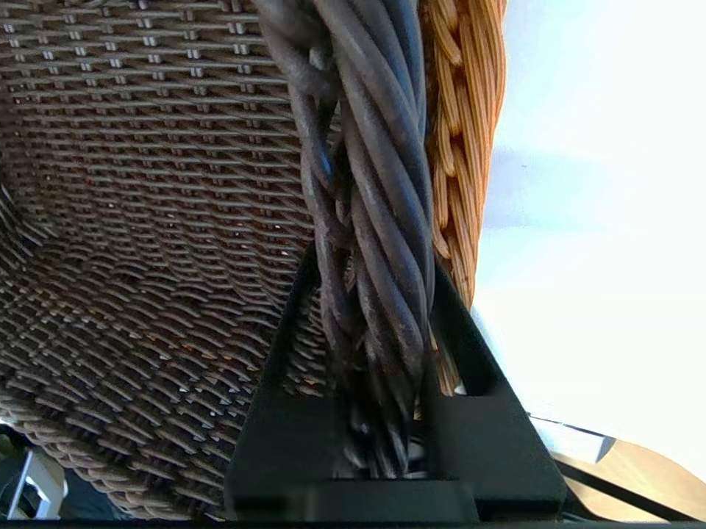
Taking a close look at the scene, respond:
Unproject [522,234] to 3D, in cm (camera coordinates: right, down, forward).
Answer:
(9.6, -1.7, 27.7)

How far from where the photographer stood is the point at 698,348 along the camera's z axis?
273 mm

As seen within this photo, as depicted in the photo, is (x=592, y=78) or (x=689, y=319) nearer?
(x=592, y=78)

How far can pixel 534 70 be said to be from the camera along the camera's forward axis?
23.3 centimetres

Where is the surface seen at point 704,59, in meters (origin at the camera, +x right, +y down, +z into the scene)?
(0.145, -0.086, 0.208)

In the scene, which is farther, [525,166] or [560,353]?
[560,353]

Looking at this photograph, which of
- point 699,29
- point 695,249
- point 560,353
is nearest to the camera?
point 699,29

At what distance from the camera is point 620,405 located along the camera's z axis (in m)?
0.308

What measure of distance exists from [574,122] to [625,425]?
198mm

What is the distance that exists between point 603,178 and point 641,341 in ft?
0.337

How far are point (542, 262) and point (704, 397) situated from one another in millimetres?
120

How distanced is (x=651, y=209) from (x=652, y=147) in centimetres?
3.2

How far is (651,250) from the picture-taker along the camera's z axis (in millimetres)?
255

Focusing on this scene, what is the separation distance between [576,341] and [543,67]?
162 mm

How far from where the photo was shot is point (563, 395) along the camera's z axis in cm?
32.1

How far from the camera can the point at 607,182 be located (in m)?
0.246

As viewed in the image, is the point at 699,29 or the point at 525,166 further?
the point at 525,166

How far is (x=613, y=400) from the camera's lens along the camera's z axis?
308 millimetres

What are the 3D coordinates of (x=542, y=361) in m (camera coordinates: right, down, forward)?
(0.121, 0.063, 0.315)

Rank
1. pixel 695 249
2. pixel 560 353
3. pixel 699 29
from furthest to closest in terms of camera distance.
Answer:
pixel 560 353 → pixel 695 249 → pixel 699 29

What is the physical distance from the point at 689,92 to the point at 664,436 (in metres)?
0.207

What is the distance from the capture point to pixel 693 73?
21.2 centimetres

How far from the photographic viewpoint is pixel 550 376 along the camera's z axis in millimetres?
318
